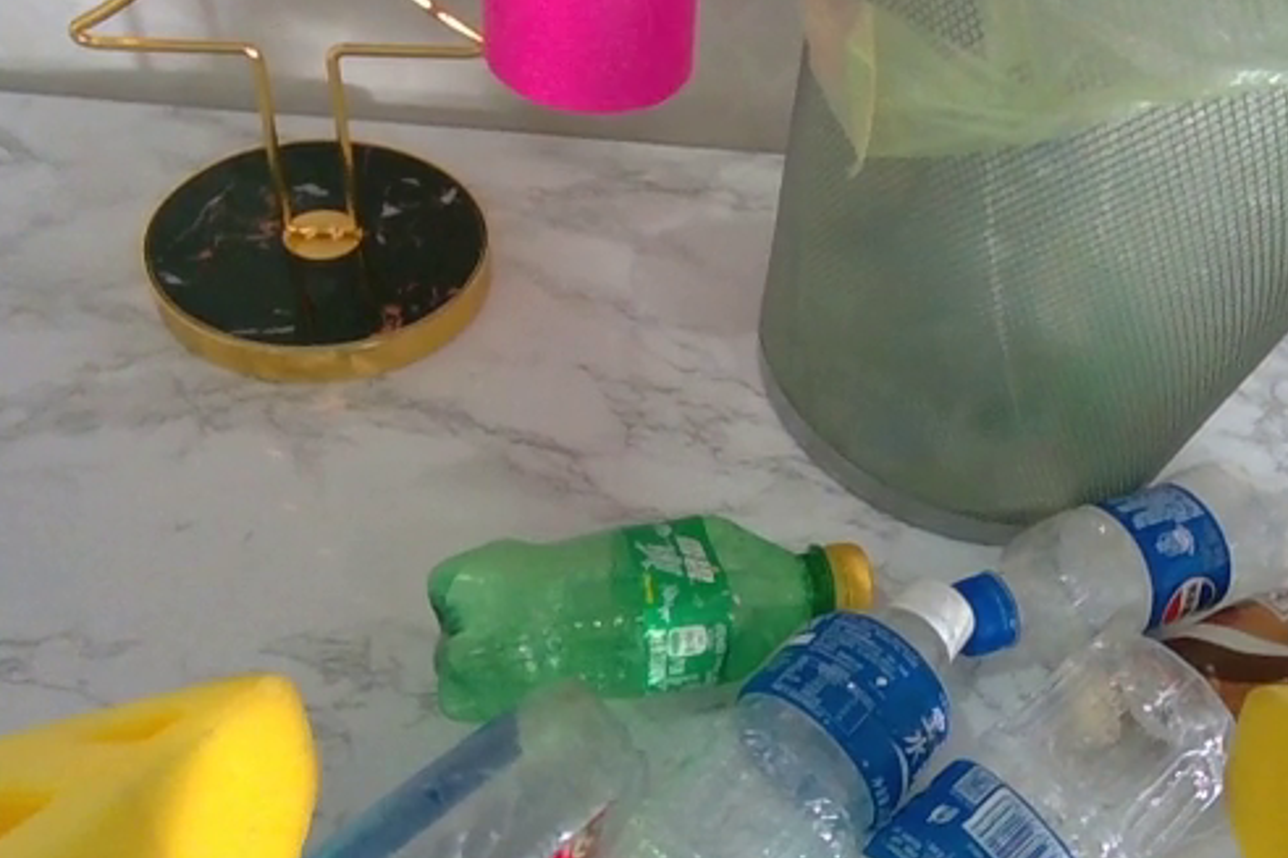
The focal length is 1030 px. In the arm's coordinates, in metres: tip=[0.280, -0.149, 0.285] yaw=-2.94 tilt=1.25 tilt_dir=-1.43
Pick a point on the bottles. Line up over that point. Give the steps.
Bottles: at (935, 720)
Spot straight below the gripper: below the picture
Gap right in the picture: about 0.101 m
Gap up in the picture: about 0.115 m
Picture right, in the arm's axes = (cos(yaw), sin(yaw)) = (cos(-2.94), sin(-2.94)) = (-0.980, -0.200)
Picture up, in the arm's axes = (-sin(yaw), cos(yaw)) = (0.200, -0.980)
Move = gap right * picture right + gap up * picture up = 0.101 * (-0.980, -0.200) + 0.115 * (0.200, -0.980) = (-0.076, -0.133) m
New position = tip + move = (0.280, -0.149) + (-0.076, -0.133) = (0.204, -0.282) m
Length of the move = sqrt((-0.076)^2 + (-0.133)^2) = 0.153 m
Lined up to begin with (within 0.02 m)? 0.153 >= 0.02, so no
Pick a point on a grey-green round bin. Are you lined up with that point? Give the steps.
Grey-green round bin: at (1108, 237)
Spot straight below the gripper: below the picture
Gap right in the picture: about 0.124 m
Gap up in the picture: about 0.218 m
Picture right, in the arm's axes = (cos(yaw), sin(yaw)) = (cos(-2.94), sin(-2.94)) = (-0.980, -0.200)
Picture up, in the arm's axes = (-sin(yaw), cos(yaw)) = (0.200, -0.980)
Move = gap right * picture right + gap up * picture up = 0.124 * (-0.980, -0.200) + 0.218 * (0.200, -0.980) = (-0.078, -0.238) m
New position = tip + move = (0.280, -0.149) + (-0.078, -0.238) = (0.202, -0.387) m
Length of the move = sqrt((-0.078)^2 + (-0.238)^2) = 0.250 m
Lined up (within 0.02 m)? 0.250 >= 0.02, so no
